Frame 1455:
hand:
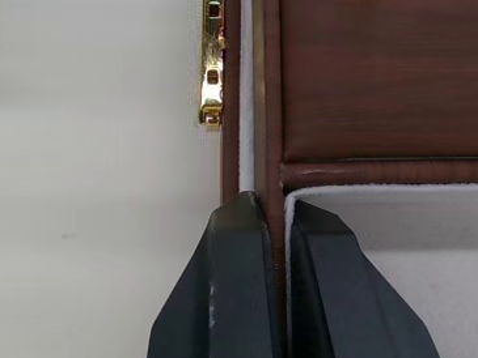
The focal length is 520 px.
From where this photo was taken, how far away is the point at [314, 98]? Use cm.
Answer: Depth: 9.0 cm.
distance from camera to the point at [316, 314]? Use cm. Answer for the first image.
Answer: The camera is 6.8 cm from the point at [316, 314].
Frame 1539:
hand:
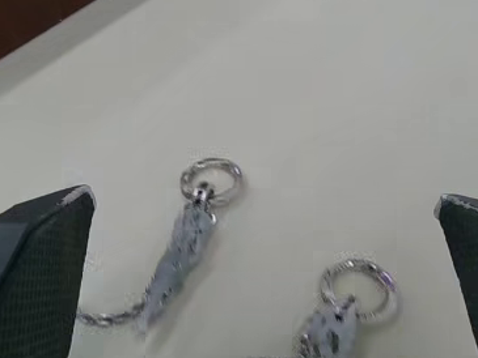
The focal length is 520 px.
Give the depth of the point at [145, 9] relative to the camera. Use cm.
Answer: The point at [145, 9] sits about 23.4 cm away.
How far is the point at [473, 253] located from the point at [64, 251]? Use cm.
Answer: 7.0 cm or so.
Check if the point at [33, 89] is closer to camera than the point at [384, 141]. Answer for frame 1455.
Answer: no
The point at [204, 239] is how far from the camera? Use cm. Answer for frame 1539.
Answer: Looks like 15.2 cm.
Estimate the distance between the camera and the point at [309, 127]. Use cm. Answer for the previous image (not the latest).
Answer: It's 8.8 cm away.
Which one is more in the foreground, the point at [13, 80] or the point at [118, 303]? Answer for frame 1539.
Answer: The point at [118, 303] is closer.
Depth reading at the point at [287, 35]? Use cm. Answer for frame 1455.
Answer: 9.2 cm from the camera.
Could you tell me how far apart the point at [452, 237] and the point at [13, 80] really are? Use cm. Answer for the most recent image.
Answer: Straight line: 18.4 cm.
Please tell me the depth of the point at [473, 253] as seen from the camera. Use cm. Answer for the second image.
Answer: Depth: 9.0 cm.
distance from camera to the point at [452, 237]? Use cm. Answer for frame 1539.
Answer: Somewhere near 9.9 cm.
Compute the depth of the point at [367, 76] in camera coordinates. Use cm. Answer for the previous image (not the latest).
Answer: About 9.1 cm.
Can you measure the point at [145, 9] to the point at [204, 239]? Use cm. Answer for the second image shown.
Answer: Around 13.1 cm.
